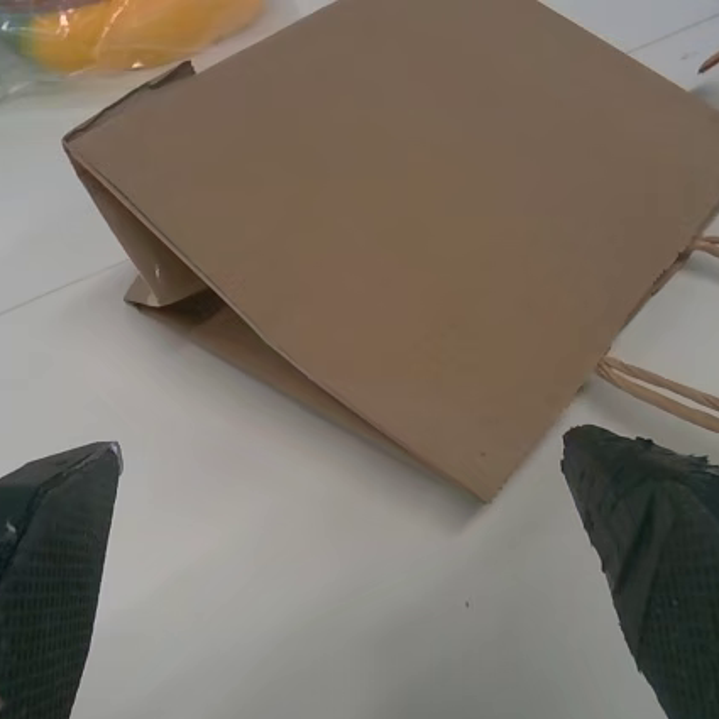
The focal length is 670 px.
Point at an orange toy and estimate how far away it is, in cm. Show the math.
Pixel: (117, 34)
Opposite edges: (24, 38), (235, 31)
Apparent span = sqrt((235 - 24)**2 + (38 - 31)**2) = 211 px
Real span ~ 12.0 cm
Distance from the camera = focal length * real span / apparent span = 670 * 12.0 / 211 = 38.1 cm
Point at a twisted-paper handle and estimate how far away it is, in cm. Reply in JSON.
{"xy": [635, 388], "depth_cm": 20.4}
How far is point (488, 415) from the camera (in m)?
0.178
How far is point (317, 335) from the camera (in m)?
0.182
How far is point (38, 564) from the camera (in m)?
0.070
